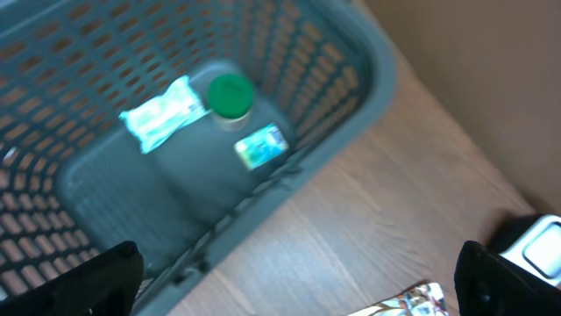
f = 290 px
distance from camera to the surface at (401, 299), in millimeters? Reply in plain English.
Measured from the camera, the surface at (401, 299) is 496 millimeters away.
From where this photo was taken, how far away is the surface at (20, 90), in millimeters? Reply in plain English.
The estimated depth of the surface at (20, 90) from the camera is 304 millimeters.
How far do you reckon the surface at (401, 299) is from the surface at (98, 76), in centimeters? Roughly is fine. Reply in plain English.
The surface at (98, 76) lies at a distance from the surface at (401, 299) of about 58 centimeters.
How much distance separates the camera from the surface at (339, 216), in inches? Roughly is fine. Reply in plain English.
Seen from the camera, the surface at (339, 216) lies at a depth of 20 inches.
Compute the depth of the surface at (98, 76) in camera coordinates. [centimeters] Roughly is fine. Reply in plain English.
The range from the camera to the surface at (98, 76) is 36 centimeters.
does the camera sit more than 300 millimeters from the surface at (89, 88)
yes
